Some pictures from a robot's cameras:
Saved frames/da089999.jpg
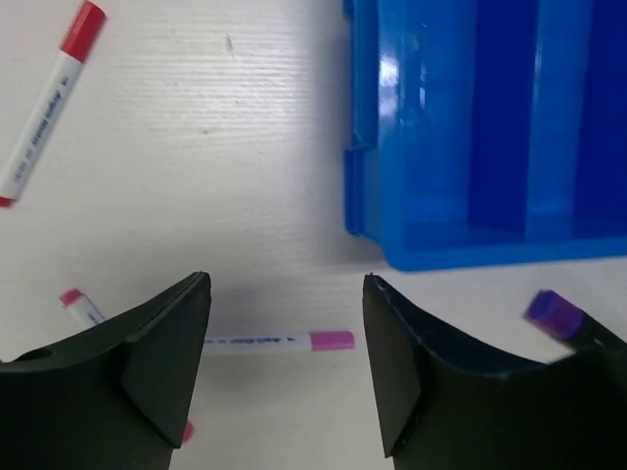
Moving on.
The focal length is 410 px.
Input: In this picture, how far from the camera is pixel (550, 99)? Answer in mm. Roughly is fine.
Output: 273 mm
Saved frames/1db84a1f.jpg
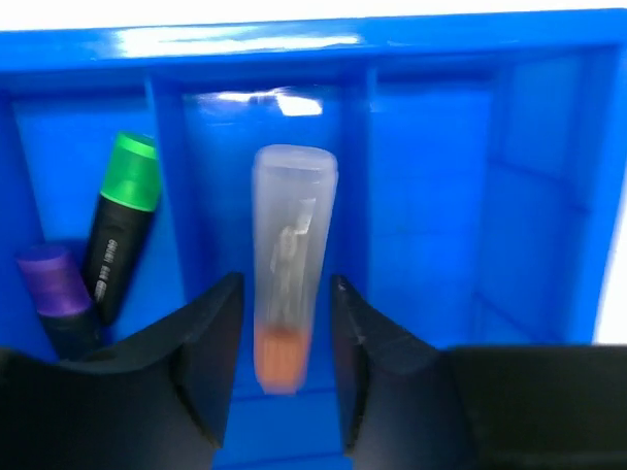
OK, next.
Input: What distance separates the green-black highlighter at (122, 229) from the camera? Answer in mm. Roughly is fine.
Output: 198 mm
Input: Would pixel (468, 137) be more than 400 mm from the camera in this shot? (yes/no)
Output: no
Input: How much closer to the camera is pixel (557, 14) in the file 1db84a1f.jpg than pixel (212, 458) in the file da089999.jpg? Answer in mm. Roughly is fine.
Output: 147 mm
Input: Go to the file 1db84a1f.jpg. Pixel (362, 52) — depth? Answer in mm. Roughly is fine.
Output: 128 mm
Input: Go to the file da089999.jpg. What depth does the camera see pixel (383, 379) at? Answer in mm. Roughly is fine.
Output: 107 mm
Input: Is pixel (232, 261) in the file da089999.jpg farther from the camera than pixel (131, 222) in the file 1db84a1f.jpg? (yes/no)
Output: yes
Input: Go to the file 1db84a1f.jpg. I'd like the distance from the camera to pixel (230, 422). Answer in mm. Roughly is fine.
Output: 218 mm
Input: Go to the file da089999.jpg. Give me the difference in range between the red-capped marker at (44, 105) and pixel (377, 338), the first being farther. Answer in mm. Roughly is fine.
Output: 103 mm
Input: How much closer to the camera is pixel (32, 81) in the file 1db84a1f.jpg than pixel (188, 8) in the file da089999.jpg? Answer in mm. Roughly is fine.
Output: 79 mm
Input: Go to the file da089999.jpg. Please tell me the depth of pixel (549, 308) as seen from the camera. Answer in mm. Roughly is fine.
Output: 292 mm
